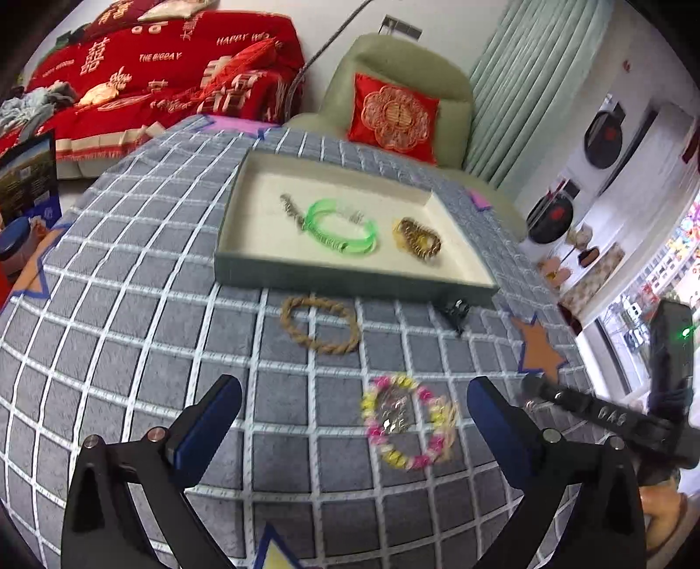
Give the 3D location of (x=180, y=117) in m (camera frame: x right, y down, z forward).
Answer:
(-0.618, -0.654, 0.651)

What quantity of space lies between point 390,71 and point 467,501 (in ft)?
4.801

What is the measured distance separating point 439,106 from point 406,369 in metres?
1.346

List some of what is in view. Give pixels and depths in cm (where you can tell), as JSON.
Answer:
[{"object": "green bangle", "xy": [344, 226]}, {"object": "grey-green tray", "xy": [350, 279], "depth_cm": 21.1}, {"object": "red blanket", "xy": [154, 75]}, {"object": "black clip", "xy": [456, 311], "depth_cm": 24.5}, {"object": "small metal chain", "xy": [291, 210]}, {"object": "rope bracelet", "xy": [319, 323]}]

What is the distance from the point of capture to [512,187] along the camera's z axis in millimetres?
1036

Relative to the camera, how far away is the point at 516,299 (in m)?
0.349

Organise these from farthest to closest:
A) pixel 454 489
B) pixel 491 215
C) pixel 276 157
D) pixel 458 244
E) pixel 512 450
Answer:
pixel 491 215
pixel 458 244
pixel 276 157
pixel 454 489
pixel 512 450

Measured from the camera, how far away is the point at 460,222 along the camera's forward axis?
44.4 cm

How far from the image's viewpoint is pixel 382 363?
0.652 ft

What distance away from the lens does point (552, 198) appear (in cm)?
119.8

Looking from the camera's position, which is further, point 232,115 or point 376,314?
point 232,115

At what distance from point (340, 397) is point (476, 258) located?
244mm

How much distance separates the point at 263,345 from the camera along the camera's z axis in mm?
174

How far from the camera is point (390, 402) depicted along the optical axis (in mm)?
179

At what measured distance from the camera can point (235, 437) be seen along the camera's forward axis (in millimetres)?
129

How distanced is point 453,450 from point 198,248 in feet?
0.863

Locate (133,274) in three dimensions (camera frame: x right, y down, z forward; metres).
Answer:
(-0.175, -0.020, 0.162)

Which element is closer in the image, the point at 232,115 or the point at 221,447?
the point at 221,447
